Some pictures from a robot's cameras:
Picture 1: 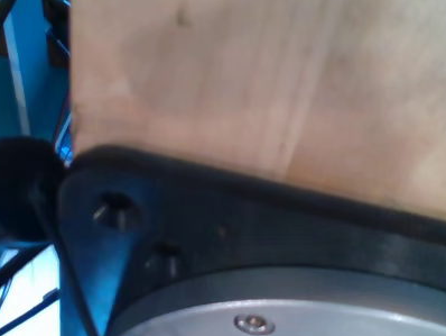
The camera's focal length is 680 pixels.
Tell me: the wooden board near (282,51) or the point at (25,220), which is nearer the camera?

wooden board near (282,51)

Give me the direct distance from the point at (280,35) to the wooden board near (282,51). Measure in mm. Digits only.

3

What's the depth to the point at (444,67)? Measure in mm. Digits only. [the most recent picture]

109

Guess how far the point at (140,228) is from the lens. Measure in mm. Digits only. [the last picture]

140

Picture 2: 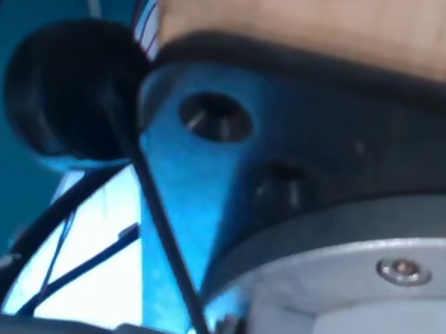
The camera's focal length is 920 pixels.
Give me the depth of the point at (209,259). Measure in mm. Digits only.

171

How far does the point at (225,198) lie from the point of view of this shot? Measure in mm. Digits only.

155

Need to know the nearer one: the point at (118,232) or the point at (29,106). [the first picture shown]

point at (118,232)

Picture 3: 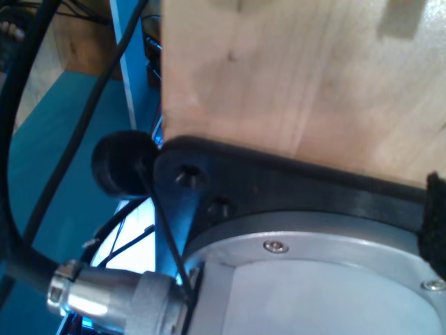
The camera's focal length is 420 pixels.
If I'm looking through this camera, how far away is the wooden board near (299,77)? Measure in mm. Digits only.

108

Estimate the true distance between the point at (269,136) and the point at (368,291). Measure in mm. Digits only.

61

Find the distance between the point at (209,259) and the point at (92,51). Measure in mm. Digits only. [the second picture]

47

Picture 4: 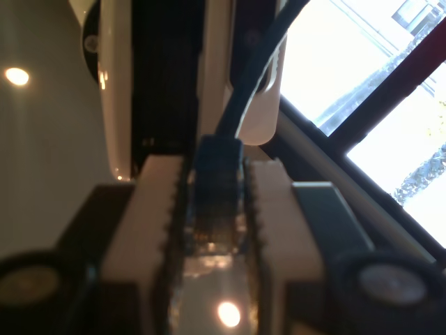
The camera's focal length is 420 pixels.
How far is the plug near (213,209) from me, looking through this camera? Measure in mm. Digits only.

107

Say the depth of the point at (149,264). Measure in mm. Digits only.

76

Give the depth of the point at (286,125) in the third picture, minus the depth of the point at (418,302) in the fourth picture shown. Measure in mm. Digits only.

59

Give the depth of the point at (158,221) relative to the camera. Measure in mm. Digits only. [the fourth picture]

87

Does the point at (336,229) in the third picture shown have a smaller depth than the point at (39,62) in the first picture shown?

Yep

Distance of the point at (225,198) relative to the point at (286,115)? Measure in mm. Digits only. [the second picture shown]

26

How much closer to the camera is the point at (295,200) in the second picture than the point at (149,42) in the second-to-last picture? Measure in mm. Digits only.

887

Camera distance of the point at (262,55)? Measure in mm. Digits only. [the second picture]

129

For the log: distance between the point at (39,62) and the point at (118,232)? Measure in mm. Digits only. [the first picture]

973

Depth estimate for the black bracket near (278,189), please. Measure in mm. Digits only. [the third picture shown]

134

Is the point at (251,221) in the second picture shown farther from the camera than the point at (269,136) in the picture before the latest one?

Yep

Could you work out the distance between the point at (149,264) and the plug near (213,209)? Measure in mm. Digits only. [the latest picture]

33

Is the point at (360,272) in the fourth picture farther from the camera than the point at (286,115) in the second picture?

Nope

